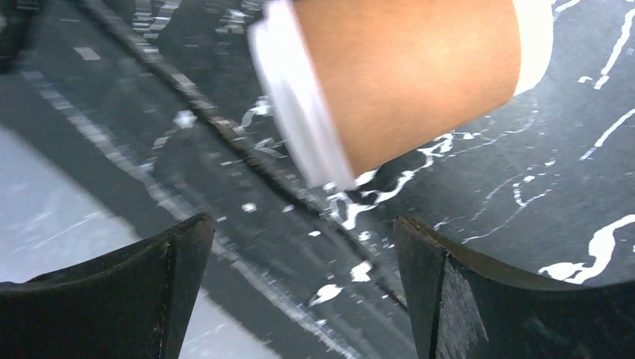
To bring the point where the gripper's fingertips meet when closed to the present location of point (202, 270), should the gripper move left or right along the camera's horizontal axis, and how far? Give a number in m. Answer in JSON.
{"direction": "left", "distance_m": 0.042}

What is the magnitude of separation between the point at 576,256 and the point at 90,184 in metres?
0.35

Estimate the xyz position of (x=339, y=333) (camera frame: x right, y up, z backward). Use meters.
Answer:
(0.017, -0.123, -0.264)

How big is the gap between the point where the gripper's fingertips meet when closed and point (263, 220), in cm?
9.6

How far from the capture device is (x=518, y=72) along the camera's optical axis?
0.12 metres

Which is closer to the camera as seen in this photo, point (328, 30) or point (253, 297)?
point (328, 30)

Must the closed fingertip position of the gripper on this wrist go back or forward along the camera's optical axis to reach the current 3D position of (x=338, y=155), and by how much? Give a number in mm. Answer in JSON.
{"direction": "back", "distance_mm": 26}

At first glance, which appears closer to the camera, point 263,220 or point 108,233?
point 263,220

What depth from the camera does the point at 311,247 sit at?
24.0cm

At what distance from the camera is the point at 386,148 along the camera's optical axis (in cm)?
13.0

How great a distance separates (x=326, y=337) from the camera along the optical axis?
266mm

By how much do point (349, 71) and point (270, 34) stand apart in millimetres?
31

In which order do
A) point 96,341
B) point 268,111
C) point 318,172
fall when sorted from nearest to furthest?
1. point 96,341
2. point 318,172
3. point 268,111

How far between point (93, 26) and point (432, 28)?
21.6 centimetres

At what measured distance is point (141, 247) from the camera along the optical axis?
100 mm

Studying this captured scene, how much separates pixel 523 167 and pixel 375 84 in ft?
0.42

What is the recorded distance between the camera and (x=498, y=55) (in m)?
0.12

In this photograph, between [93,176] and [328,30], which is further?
[93,176]

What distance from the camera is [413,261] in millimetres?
121

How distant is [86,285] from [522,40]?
14.8 centimetres

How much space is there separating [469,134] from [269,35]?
5.14 inches

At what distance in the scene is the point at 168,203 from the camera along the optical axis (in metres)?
0.25

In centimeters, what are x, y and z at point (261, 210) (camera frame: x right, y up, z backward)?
(-4.1, -2.0, -23.7)

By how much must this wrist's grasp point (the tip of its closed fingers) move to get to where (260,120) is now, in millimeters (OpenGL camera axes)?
(-29, 58, -60)

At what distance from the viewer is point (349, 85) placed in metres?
0.11

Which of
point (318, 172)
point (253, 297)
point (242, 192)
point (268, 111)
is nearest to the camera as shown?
point (318, 172)

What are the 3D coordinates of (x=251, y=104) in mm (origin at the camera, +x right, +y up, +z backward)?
(-42, 50, -206)
